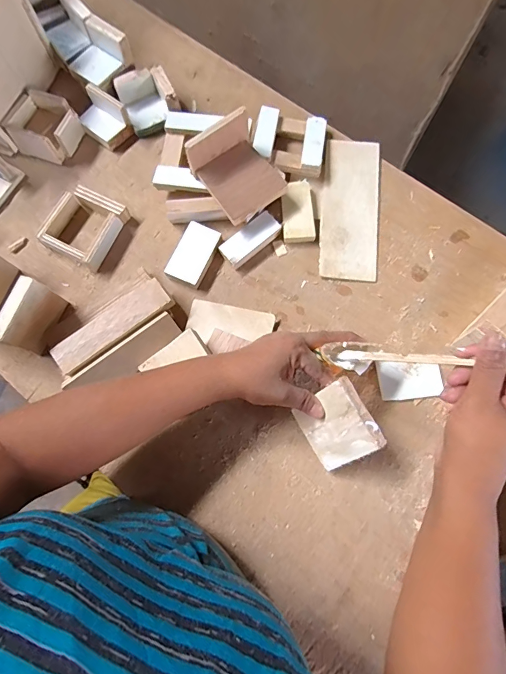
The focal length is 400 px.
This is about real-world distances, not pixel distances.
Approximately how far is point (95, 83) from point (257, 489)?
55.5cm

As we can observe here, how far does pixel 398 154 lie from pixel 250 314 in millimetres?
480

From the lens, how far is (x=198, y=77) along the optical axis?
58.4 centimetres

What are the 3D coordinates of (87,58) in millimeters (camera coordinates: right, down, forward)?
(-222, -373, 540)

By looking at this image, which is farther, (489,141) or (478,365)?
(489,141)

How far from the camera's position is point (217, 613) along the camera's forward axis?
0.869 feet

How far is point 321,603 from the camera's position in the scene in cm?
41.0

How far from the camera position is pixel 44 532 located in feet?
0.86

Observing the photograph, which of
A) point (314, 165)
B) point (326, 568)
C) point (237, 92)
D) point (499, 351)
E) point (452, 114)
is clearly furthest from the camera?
point (452, 114)

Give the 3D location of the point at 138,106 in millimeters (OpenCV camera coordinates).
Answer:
(-157, -315, 549)

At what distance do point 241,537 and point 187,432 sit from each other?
12.5 centimetres

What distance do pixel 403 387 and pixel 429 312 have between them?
0.10m

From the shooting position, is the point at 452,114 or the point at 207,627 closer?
the point at 207,627

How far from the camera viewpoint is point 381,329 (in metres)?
0.48

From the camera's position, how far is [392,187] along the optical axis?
0.53m

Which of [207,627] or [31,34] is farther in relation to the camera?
[31,34]

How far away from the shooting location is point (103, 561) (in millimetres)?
264

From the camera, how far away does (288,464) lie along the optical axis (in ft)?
1.47

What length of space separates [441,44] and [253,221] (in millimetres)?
401

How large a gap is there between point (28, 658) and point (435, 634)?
10.84 inches

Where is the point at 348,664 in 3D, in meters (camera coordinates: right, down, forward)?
(0.094, 0.322, 0.396)

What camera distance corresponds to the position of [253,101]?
57.0cm

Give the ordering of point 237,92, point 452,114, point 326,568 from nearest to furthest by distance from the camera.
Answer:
point 326,568 < point 237,92 < point 452,114
